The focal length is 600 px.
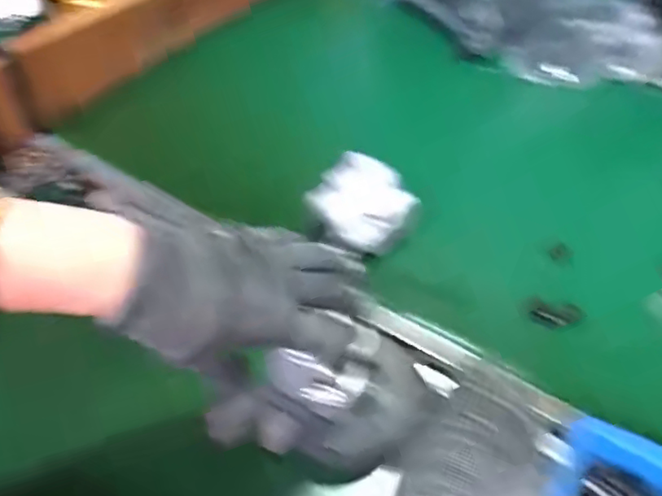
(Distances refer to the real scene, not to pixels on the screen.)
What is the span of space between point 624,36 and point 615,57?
2.64 inches

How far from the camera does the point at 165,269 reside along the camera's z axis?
301mm

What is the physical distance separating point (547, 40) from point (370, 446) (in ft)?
2.192

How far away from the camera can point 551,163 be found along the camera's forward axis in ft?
2.828

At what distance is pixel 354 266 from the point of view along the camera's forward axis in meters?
0.531

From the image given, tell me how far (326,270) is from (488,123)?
0.507m

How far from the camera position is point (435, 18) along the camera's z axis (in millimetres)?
821

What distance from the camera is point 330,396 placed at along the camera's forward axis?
1.294 ft

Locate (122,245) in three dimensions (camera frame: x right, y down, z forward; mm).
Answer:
(-100, -1, 294)

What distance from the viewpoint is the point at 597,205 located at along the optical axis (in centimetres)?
89.6

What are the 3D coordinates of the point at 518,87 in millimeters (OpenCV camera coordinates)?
(242, -208, 768)

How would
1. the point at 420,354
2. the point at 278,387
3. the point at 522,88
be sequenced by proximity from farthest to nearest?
the point at 522,88 > the point at 420,354 > the point at 278,387

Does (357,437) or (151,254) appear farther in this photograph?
(357,437)

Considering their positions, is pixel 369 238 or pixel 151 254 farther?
pixel 369 238

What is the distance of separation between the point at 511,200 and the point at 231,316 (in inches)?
25.99

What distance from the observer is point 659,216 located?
0.894 m

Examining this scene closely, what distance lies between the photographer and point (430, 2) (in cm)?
83.6

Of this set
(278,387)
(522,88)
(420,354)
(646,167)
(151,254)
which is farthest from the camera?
(646,167)

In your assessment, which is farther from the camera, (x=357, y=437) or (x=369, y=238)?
(x=369, y=238)

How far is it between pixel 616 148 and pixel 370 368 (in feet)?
2.050

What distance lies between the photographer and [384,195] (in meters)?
0.519

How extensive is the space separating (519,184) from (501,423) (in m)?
0.605

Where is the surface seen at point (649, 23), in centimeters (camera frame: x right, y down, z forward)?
(45.7, -32.3, 84.4)
